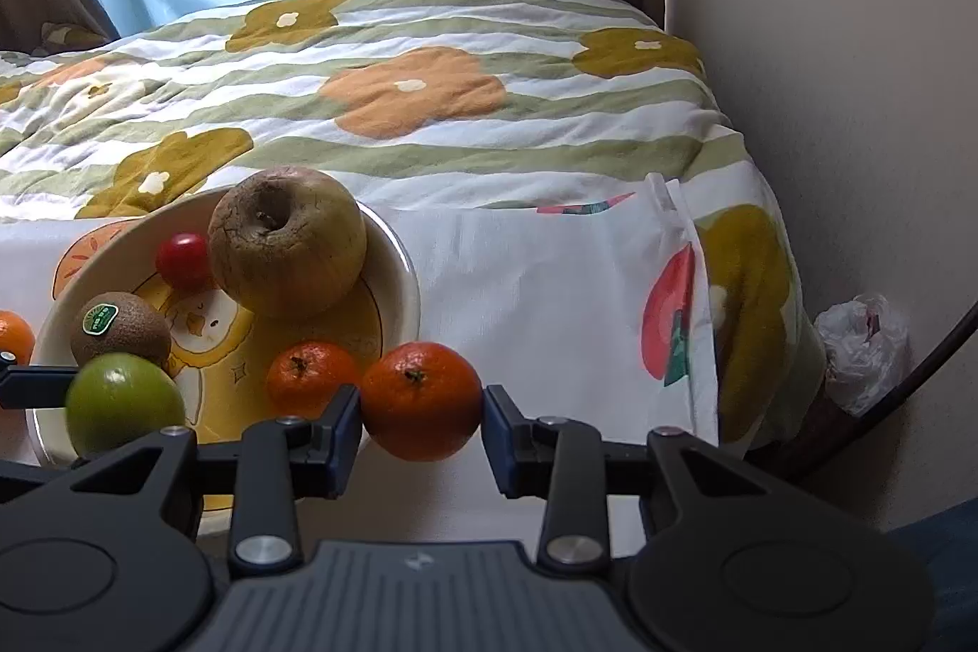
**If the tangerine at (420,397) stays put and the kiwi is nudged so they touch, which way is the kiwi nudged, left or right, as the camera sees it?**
Right

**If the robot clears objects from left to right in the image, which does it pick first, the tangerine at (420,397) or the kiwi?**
The kiwi

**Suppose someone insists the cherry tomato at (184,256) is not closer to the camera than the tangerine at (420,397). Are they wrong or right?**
Right

